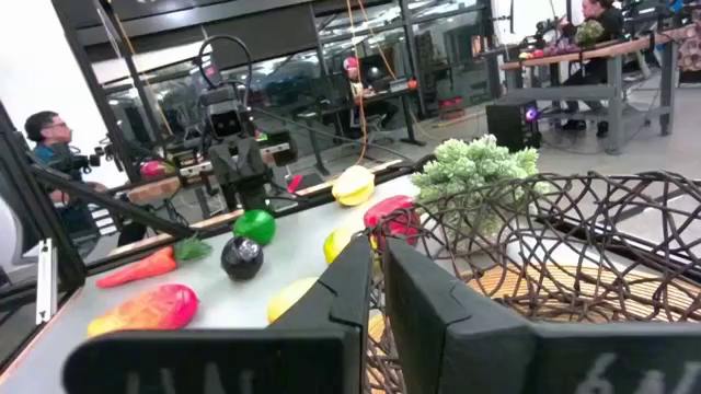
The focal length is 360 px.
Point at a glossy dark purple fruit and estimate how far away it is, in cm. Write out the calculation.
Position in the image: (242, 252)
Edge pixels: (242, 236), (242, 279)
Size in the image = 279 - 236 = 43 px
Physical size ≈ 6.2 cm
Depth = focal length × physical size / size in the image = 360 × 6.2 / 43 = 51.9 cm
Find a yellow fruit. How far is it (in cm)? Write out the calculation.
Position in the image: (278, 302)
Edge pixels: (267, 314), (308, 278)
Size in the image = √((308 - 267)² + (314 - 278)²) = 55 px
Physical size ≈ 5.7 cm
Depth = focal length × physical size / size in the image = 360 × 5.7 / 55 = 37.3 cm
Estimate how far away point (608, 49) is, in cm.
263.7
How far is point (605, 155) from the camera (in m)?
2.823
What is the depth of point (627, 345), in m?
0.035
